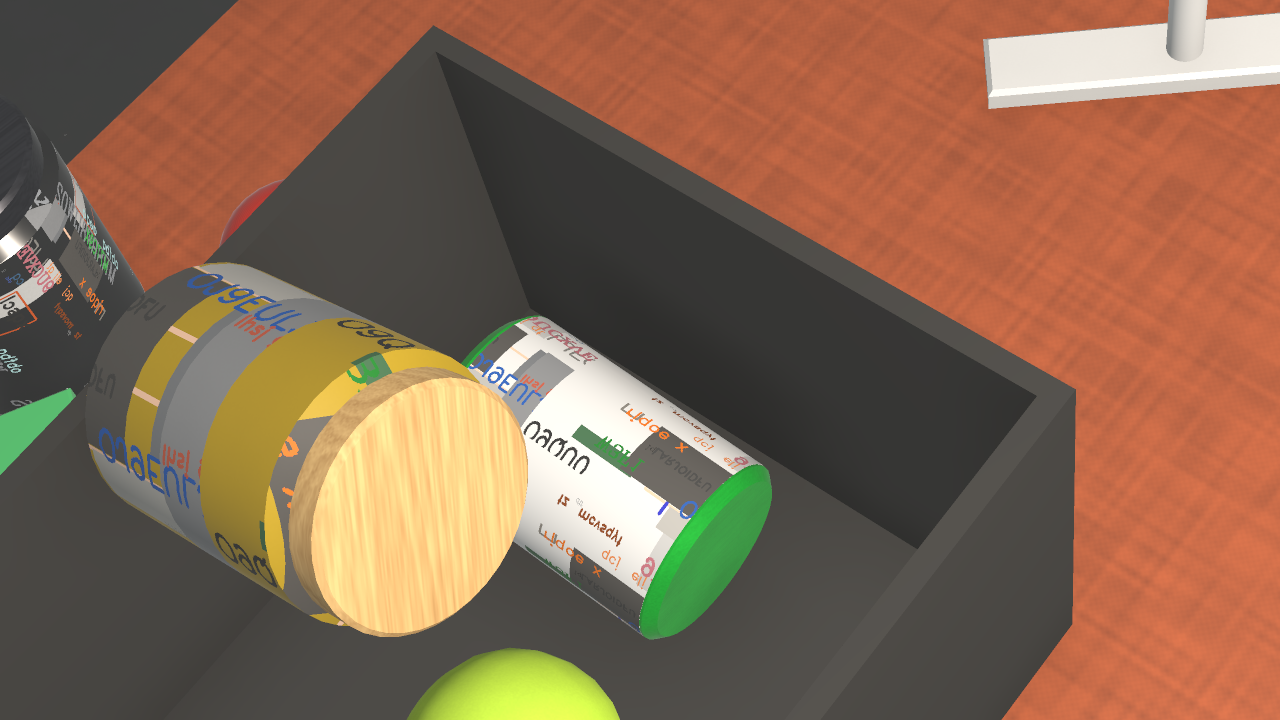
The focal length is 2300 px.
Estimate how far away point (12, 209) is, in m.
0.840
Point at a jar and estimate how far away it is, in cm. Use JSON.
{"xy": [308, 448], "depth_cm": 65.6}
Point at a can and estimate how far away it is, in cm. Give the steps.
Position in the image: (621, 480)
Edge pixels: (537, 558), (652, 390)
Size in the image = √((652 - 537)² + (558 - 390)²) = 204 px
Actual size ≈ 7.3 cm
Depth = focal length × actual size / size in the image = 2300 × 7.3 / 204 = 82.3 cm
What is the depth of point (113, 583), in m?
0.790
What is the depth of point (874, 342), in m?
0.731
